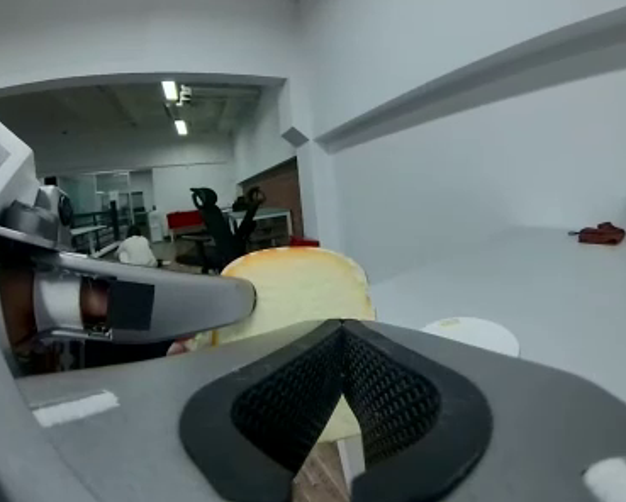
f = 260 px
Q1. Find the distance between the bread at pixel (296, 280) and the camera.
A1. Around 17.3 cm.

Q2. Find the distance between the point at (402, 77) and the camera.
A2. Around 103.8 cm.

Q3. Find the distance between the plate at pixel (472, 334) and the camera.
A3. Around 35.3 cm.

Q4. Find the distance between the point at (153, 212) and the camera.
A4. Around 534.3 cm.

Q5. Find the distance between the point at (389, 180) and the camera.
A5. Around 154.0 cm.

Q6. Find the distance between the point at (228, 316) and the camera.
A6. Around 15.1 cm.

